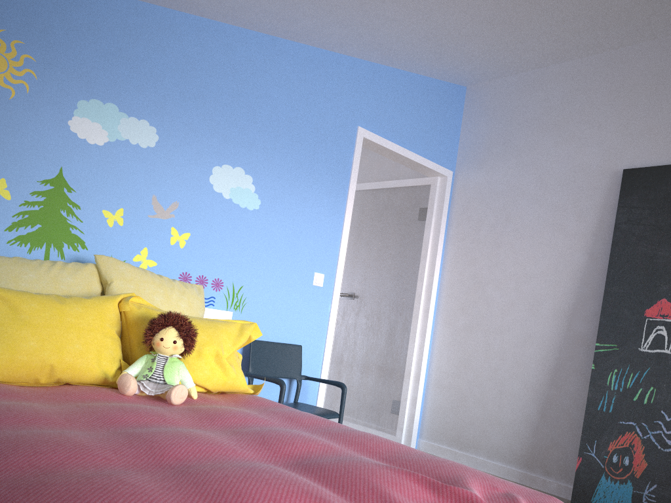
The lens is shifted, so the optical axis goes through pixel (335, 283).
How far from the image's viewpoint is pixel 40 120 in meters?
2.53

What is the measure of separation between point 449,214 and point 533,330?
3.77 ft

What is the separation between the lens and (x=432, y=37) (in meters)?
3.40

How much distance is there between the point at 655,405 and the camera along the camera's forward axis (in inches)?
120

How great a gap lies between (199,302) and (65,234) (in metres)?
0.67

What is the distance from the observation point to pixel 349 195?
3.76 meters

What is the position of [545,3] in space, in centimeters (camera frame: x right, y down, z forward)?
(107, -142, 294)

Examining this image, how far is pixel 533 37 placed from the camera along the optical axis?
3.44 meters

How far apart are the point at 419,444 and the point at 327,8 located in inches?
119

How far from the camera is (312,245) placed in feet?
11.8

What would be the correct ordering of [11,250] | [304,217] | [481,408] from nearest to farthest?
[11,250] < [304,217] < [481,408]

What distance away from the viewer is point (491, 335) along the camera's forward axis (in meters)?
4.03

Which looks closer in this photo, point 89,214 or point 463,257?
point 89,214

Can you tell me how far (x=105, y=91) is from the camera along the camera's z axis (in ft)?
8.90

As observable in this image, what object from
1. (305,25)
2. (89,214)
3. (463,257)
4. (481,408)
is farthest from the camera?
(463,257)

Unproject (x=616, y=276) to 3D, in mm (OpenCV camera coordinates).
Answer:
(1637, -39, 3376)

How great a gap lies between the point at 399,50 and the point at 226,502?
3.23m

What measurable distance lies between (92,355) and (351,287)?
3069 millimetres

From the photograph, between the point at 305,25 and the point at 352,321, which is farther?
the point at 352,321

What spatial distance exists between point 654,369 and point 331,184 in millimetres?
2118

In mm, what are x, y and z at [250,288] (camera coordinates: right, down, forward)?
(-482, 29, 3293)

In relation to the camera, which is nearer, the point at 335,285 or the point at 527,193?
the point at 335,285

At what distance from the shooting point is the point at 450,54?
12.3 feet
